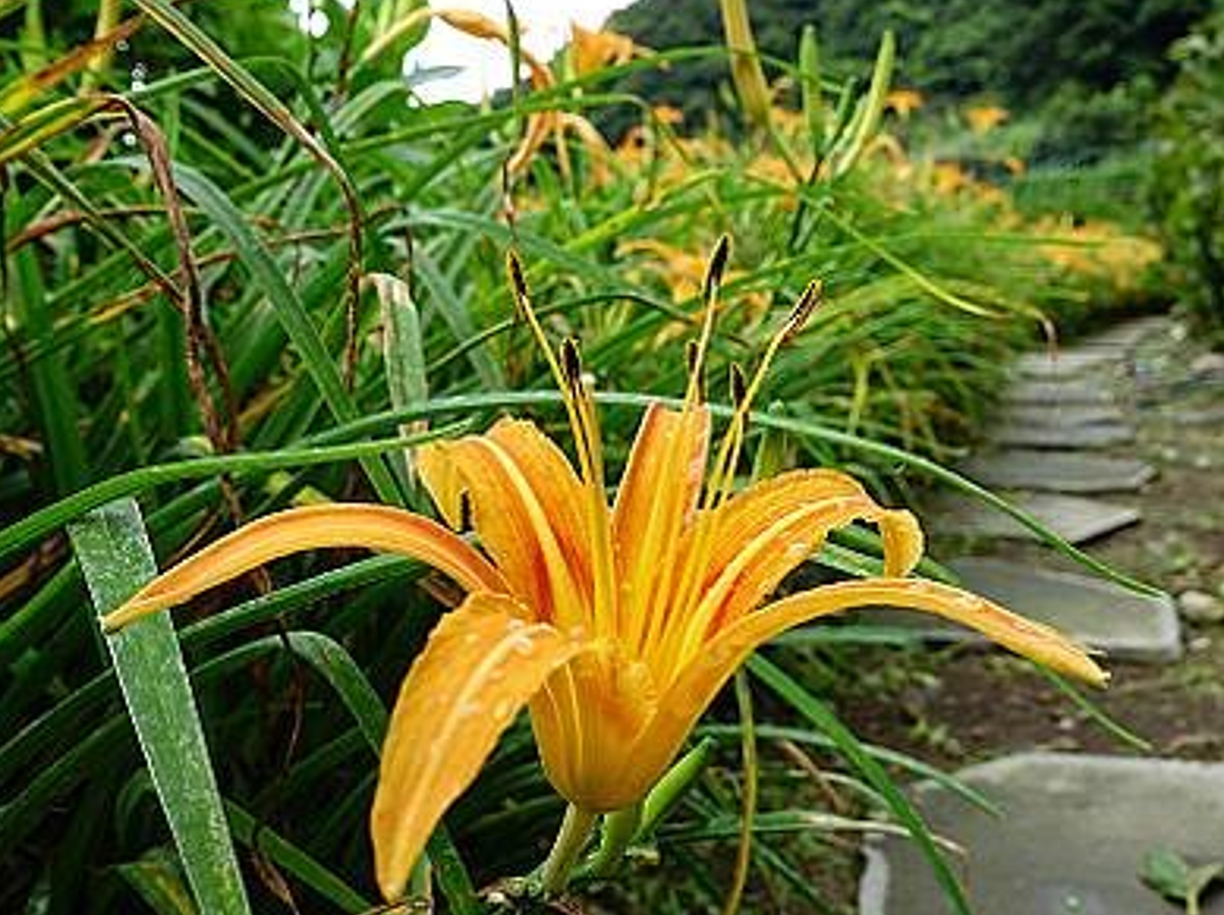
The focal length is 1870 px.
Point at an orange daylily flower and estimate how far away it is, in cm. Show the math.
Pixel: (596, 589)
Opposite edges: (114, 627), (917, 532)
Span in pixels = sqrt((917 - 114)**2 + (627 - 532)**2) = 809 px
Real span ~ 10.0 cm
Distance from the camera = focal length * real span / span in pixels = 1870 * 10.0 / 809 = 23.1 cm
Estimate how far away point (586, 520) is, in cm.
23.5
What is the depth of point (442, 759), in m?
0.21
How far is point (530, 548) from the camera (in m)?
0.23
